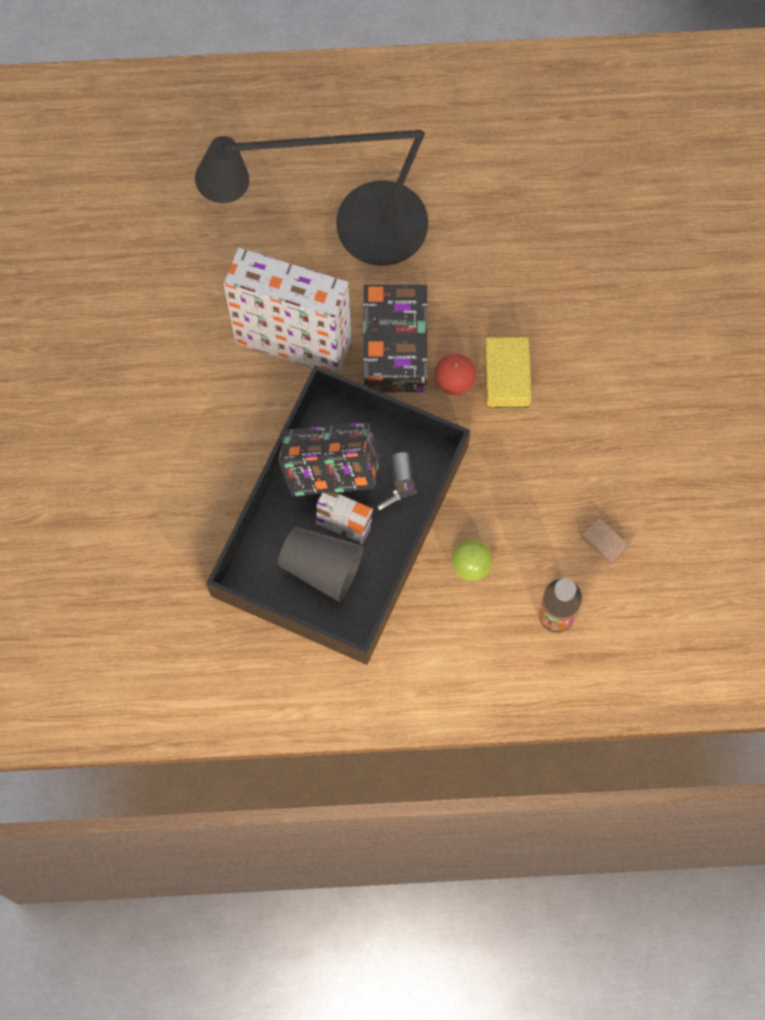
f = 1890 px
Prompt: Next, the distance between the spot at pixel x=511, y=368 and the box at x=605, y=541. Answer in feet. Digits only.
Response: 1.0

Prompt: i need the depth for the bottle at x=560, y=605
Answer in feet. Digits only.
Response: 8.9

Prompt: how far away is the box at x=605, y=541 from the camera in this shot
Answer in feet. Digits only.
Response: 9.4

